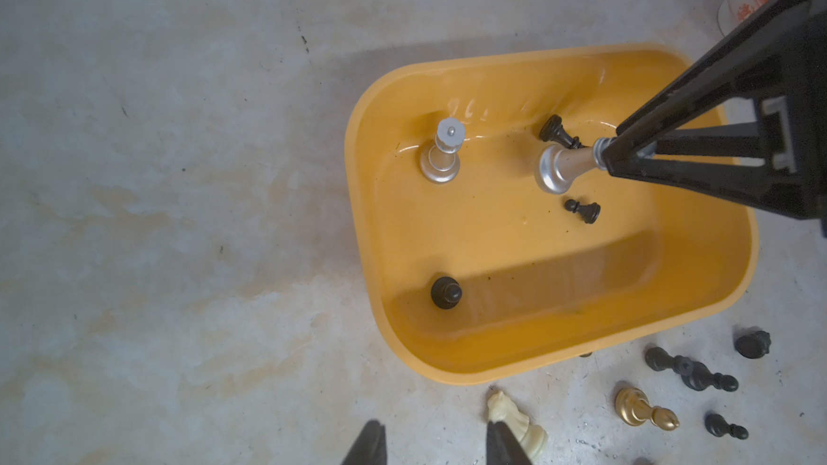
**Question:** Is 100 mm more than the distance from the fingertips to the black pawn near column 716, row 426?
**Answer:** No.

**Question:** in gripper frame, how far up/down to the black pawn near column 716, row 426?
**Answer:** 134 mm down.

